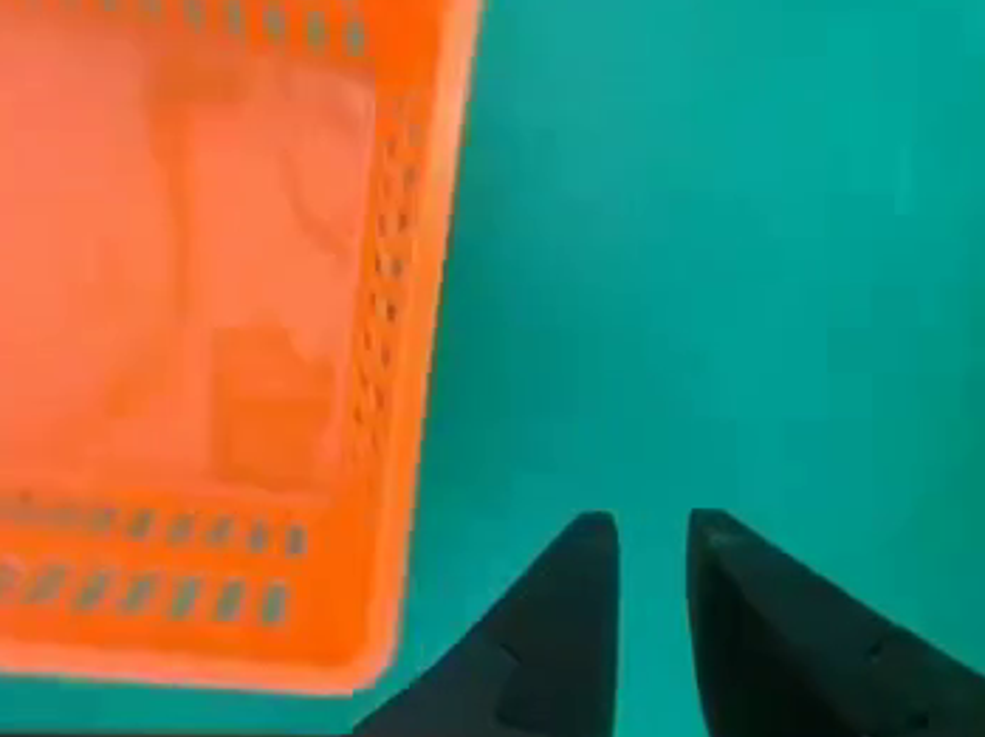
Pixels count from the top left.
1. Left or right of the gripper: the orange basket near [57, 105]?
left
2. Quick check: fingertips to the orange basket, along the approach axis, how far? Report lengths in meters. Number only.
0.080
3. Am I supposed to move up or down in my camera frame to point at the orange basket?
up
